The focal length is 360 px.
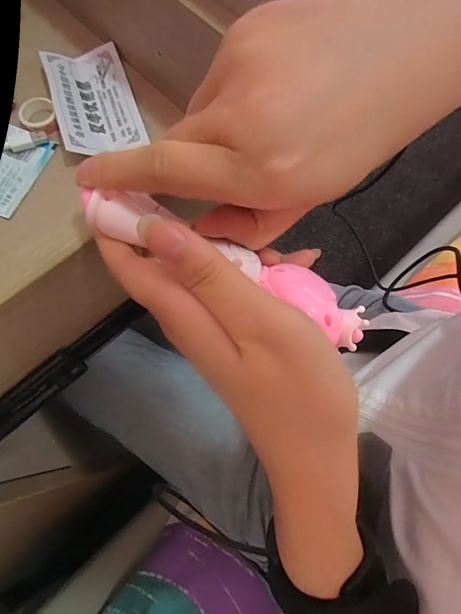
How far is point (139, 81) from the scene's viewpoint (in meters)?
0.322

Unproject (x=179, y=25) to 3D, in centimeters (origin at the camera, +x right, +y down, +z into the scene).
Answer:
(-3.4, -18.9, 24.3)

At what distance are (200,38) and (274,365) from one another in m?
0.230

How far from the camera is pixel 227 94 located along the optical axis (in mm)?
117

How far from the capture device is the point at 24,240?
27.1 centimetres

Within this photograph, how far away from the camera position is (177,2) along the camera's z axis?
0.229 m

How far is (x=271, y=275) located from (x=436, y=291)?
1.540 ft

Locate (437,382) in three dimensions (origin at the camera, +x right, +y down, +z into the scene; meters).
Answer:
(0.128, 0.046, 0.223)

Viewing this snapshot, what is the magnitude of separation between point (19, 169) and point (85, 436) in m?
0.339

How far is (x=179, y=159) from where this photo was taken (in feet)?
0.401

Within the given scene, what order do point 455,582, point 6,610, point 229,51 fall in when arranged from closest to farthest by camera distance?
point 229,51 < point 455,582 < point 6,610

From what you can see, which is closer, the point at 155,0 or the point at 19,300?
the point at 19,300

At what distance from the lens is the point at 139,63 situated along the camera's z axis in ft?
1.031

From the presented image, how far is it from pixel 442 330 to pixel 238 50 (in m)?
0.218

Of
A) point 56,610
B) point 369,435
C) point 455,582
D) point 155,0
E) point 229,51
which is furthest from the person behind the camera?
point 56,610

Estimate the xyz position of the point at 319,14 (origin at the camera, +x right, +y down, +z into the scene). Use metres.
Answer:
(0.030, -0.097, 0.121)

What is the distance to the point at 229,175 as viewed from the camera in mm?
121

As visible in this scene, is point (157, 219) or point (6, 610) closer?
point (157, 219)

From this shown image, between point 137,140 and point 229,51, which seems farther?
point 137,140

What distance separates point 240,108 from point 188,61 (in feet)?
0.627

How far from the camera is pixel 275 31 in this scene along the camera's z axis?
0.116 m

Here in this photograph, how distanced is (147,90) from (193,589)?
1.682 ft

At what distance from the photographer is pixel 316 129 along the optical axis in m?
0.117
